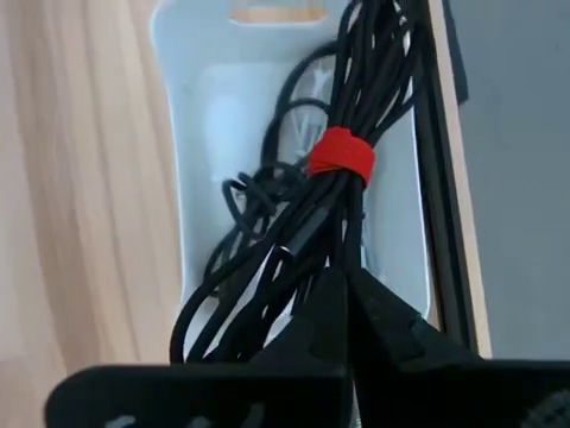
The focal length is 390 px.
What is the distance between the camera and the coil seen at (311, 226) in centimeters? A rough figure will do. Maybe 12 cm.
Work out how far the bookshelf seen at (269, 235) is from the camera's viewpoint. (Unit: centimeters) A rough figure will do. I can't answer that: there isn't a bookshelf in the photo.
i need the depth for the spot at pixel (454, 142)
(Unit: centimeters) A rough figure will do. Close to 29 cm.
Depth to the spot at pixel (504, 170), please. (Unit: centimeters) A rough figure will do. Its depth is about 118 cm.
